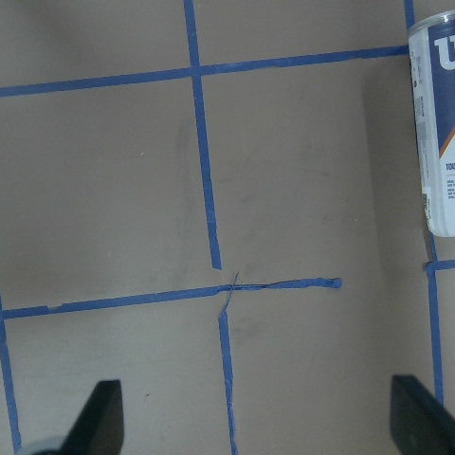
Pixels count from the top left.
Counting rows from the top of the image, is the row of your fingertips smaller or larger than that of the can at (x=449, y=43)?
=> larger
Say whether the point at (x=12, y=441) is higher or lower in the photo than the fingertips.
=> lower
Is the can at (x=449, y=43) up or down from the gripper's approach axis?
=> up
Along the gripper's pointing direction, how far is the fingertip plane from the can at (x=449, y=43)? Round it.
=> 28 centimetres
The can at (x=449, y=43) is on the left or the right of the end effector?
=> right
